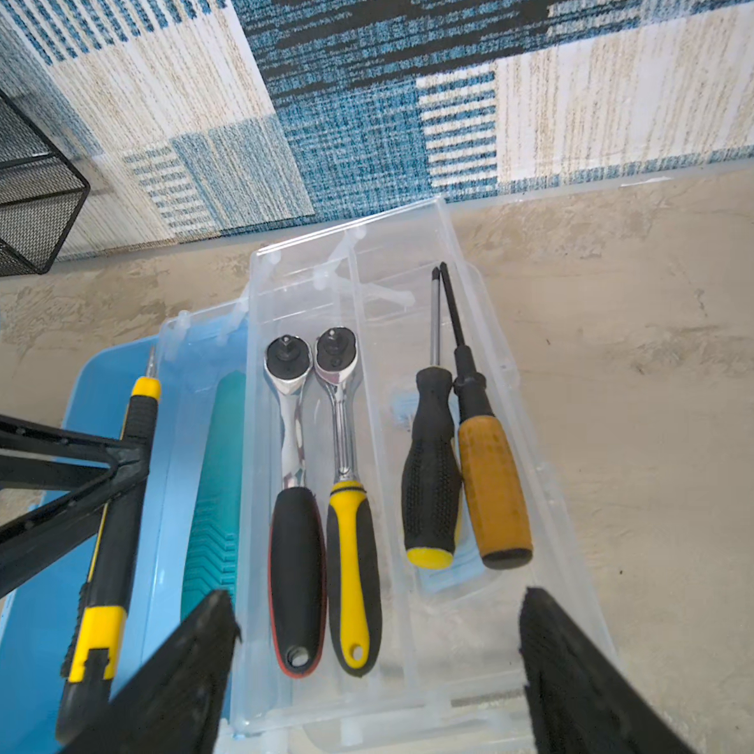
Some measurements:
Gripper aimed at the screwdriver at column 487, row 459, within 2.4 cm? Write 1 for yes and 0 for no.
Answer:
0
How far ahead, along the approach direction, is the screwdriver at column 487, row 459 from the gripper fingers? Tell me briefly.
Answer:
Estimated 7.7 cm.
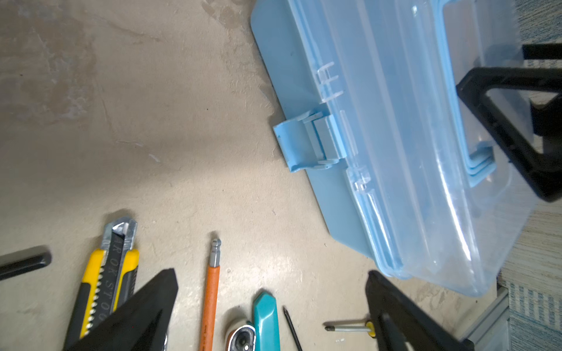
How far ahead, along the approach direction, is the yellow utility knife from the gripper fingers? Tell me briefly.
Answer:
Estimated 2.7 cm.
